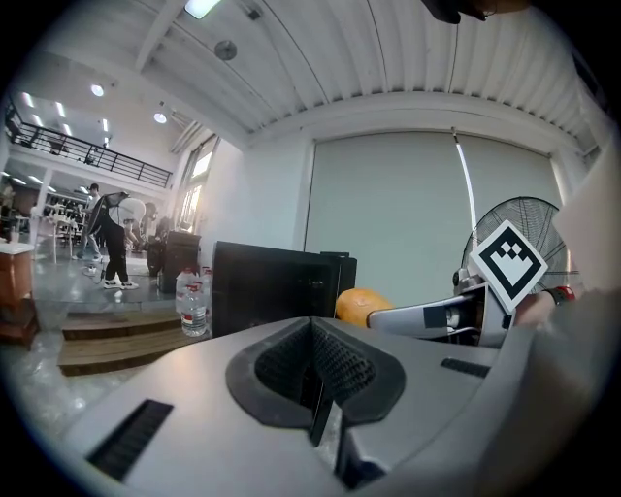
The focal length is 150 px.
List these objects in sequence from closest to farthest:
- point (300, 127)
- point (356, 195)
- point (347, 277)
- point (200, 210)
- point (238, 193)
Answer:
point (347, 277) < point (356, 195) < point (300, 127) < point (238, 193) < point (200, 210)

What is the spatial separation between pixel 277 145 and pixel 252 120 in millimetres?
687

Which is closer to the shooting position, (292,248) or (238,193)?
(292,248)

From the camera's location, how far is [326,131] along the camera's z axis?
1.721 metres

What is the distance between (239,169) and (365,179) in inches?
82.77

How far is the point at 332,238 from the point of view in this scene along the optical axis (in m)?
1.682

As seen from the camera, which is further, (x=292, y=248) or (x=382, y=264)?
(x=292, y=248)

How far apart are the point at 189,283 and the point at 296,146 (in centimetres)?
215.8

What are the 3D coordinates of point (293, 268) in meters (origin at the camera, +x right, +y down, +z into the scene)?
(-0.049, 0.067, 0.433)

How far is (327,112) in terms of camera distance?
154.0 centimetres

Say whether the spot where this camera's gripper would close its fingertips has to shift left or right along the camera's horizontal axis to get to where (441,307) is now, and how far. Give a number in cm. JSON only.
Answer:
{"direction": "right", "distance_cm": 11.2}

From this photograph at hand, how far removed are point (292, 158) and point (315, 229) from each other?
39.26 inches

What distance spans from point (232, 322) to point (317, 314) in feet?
0.996

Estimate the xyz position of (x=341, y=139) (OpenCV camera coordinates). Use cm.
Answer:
(42.6, -146.9, 174.4)

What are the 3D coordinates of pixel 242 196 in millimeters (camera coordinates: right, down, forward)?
(-1068, -779, 2134)

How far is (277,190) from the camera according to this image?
181.0 cm

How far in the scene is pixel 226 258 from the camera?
0.302 metres

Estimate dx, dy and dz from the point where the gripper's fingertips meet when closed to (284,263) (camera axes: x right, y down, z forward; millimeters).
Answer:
(-77, -5, 288)

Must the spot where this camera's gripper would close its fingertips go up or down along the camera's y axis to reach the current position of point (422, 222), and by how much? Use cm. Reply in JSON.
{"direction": "up", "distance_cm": 28.9}

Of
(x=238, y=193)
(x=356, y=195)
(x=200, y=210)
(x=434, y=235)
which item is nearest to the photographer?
(x=434, y=235)

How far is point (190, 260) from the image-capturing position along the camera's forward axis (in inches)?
77.01

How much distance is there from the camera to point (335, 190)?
5.637 ft

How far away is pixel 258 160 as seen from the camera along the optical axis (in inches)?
81.71

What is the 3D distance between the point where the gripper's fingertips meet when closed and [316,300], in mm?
439

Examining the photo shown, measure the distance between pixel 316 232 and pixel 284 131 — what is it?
1634 millimetres

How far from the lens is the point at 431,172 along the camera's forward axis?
124.3 cm
